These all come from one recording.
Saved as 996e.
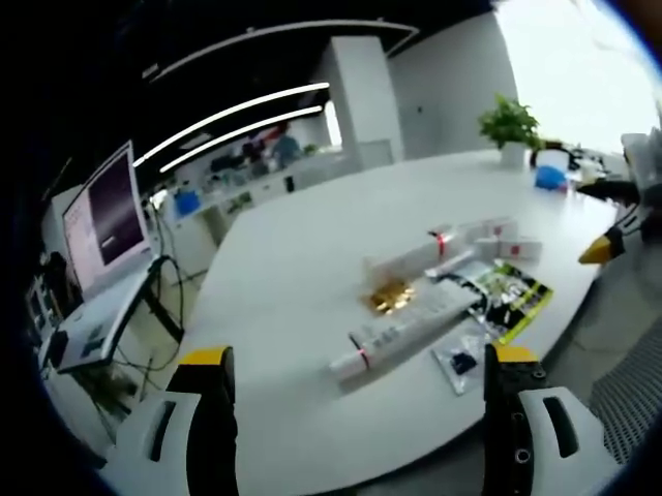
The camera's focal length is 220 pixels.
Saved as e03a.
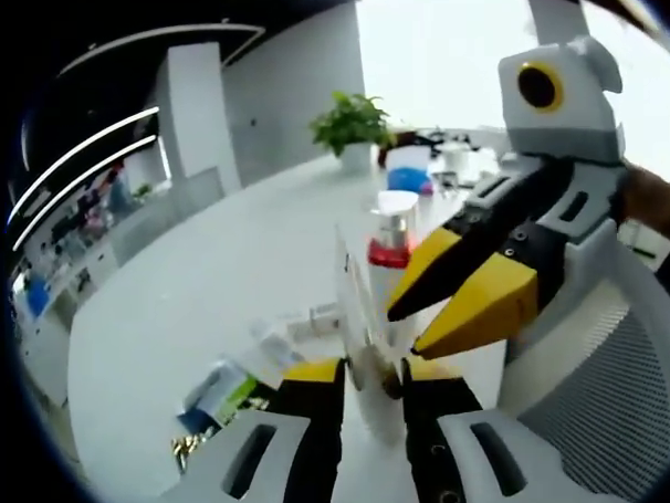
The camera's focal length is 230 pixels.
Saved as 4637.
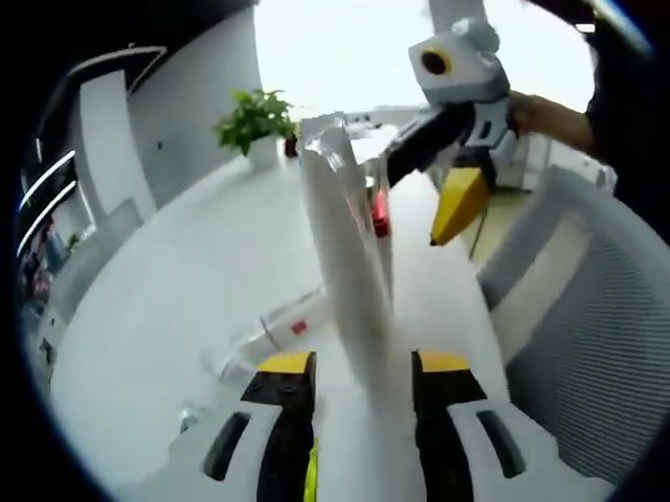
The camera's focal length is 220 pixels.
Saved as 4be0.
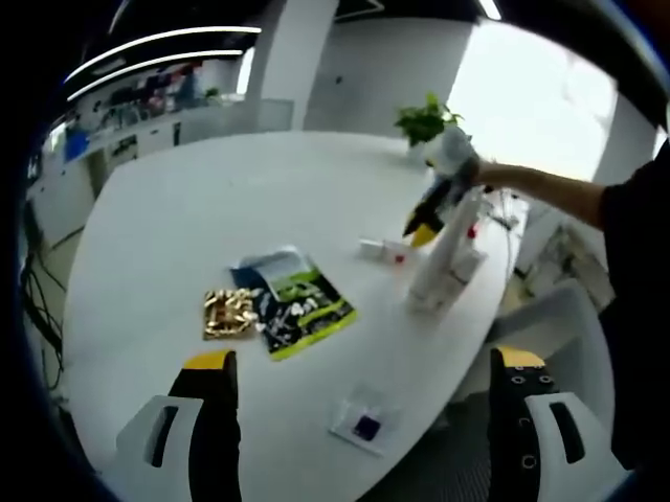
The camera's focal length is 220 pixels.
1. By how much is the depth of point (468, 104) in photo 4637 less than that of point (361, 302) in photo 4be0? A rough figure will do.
16cm
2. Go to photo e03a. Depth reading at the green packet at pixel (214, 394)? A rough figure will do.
22cm
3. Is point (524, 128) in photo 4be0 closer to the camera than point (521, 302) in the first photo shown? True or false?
False
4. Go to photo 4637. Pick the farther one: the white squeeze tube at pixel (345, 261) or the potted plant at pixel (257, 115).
The potted plant
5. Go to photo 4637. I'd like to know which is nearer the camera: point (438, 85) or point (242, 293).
Point (438, 85)
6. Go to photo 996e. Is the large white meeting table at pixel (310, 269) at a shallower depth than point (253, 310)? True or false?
False
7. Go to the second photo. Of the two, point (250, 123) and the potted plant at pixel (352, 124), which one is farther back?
Point (250, 123)
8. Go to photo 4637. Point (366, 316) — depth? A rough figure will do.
9cm
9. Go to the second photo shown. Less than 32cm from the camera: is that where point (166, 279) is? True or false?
False
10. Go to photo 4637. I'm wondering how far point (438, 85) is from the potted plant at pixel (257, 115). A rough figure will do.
81cm
